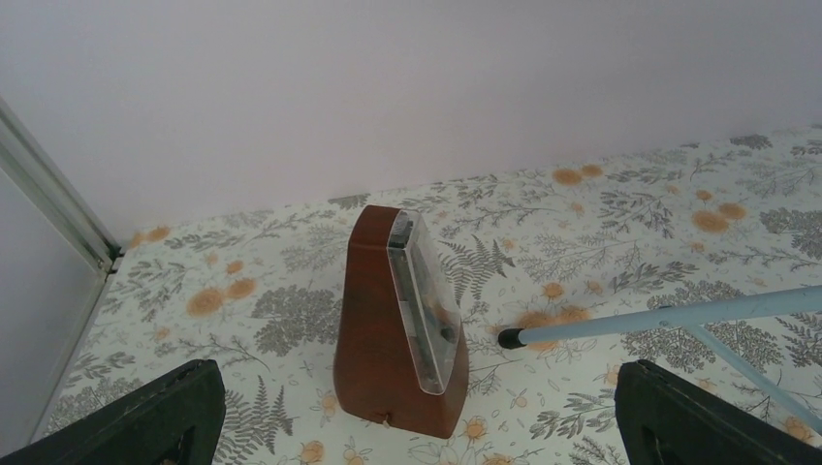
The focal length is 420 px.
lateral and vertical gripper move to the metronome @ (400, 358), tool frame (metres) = 0.012 to the left; 0.136 down
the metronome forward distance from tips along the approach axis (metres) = 0.159
